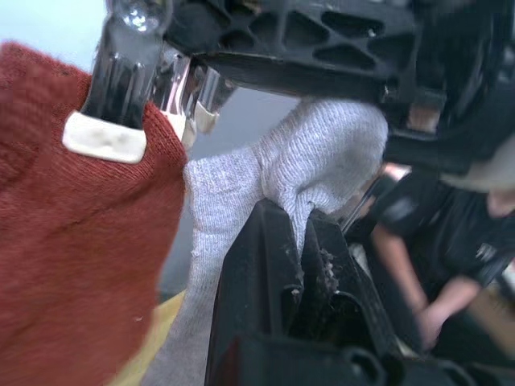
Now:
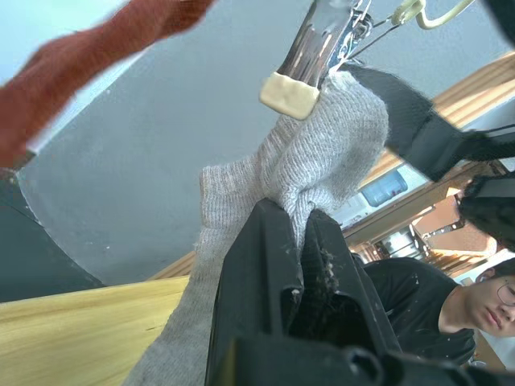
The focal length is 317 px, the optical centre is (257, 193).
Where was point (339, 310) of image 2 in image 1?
on the gripper
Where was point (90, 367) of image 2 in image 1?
out of view
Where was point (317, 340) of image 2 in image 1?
on the gripper
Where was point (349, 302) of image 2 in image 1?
on the gripper
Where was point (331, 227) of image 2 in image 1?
on the gripper
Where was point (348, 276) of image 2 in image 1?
on the gripper
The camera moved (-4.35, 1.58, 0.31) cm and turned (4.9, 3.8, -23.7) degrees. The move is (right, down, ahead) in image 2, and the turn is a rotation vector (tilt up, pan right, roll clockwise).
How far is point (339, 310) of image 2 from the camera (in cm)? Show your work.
Match in image 1: it moves with the camera, so can't triangulate
Depth by eye ≈ 6.3 cm
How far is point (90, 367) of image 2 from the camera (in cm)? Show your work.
Match in image 1: out of view, so can't triangulate
Depth by eye ≈ 27.1 cm
